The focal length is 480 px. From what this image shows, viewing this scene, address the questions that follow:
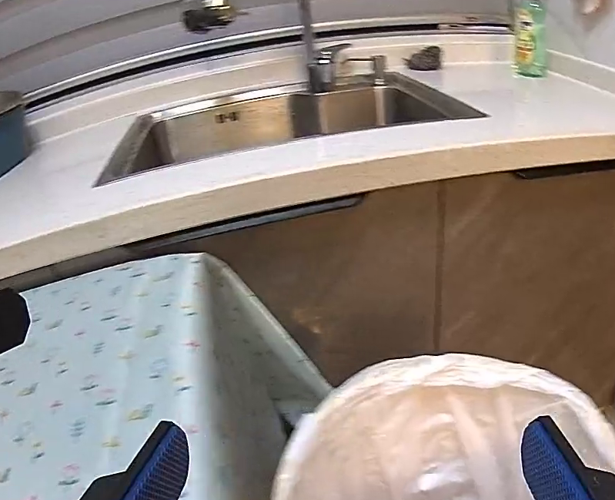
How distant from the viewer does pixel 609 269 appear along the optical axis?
0.734 metres

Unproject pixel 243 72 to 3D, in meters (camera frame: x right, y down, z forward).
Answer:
(-0.146, -0.394, 1.003)

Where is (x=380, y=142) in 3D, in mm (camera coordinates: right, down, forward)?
(89, -135, 585)

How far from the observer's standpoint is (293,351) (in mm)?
624

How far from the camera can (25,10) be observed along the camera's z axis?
2.823 feet

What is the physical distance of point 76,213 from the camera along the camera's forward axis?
1.760 ft

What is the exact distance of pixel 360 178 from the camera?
1.813 ft

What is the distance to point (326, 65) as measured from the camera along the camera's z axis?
930 millimetres

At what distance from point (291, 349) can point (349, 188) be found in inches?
8.86

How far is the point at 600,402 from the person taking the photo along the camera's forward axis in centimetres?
96.5

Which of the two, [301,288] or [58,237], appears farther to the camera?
[301,288]

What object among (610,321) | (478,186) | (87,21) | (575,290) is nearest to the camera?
(478,186)

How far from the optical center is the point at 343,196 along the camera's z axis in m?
0.564

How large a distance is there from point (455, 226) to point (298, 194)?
0.744ft

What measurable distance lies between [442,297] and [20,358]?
1.861 feet

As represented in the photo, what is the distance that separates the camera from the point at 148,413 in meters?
0.333

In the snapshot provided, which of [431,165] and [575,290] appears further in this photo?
[575,290]

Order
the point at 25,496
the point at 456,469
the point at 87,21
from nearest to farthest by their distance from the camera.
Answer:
the point at 25,496 → the point at 456,469 → the point at 87,21

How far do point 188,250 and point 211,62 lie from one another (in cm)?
62.3

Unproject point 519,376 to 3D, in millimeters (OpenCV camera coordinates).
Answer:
(165, 97, 338)

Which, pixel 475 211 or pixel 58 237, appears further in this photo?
pixel 475 211

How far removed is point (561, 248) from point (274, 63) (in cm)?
70.8

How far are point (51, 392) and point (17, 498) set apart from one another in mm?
111
